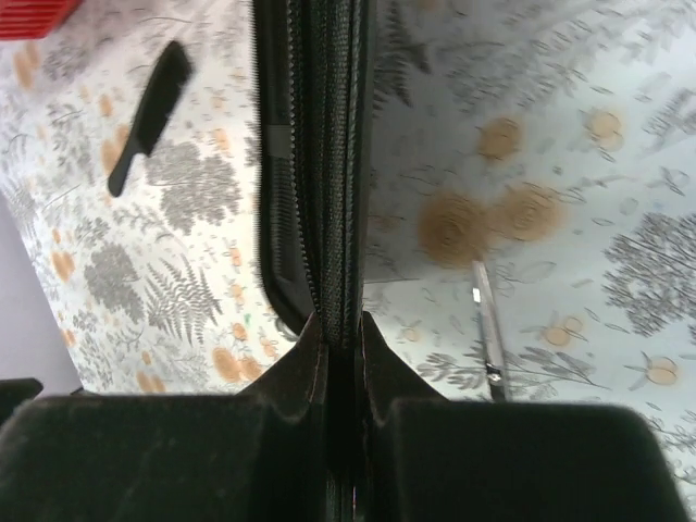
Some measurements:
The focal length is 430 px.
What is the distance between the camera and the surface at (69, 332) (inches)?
About 27.2 in.
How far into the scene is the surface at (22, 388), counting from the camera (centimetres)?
About 34.6 cm.
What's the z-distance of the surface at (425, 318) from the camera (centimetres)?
About 26.9 cm.
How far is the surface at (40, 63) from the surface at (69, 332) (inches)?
About 16.7 in.
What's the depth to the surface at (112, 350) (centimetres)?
About 60.5 cm.
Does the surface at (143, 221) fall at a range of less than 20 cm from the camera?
No.
